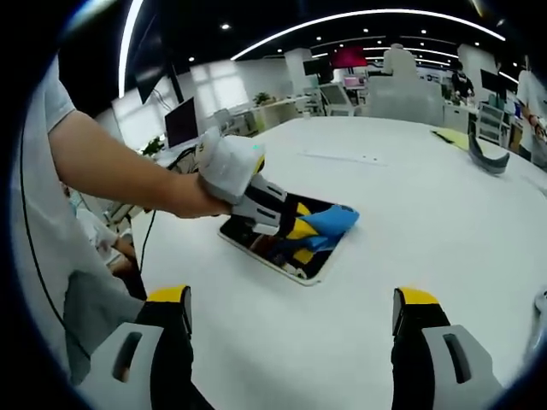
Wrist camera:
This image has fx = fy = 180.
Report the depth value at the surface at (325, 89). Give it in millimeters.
1797 millimeters
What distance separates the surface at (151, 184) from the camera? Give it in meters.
0.178 meters
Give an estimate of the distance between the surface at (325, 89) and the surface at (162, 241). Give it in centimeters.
224.9 centimeters
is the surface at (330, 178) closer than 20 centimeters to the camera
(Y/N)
N
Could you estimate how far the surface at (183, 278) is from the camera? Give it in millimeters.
269 millimeters
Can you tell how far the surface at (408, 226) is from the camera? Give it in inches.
9.4 inches
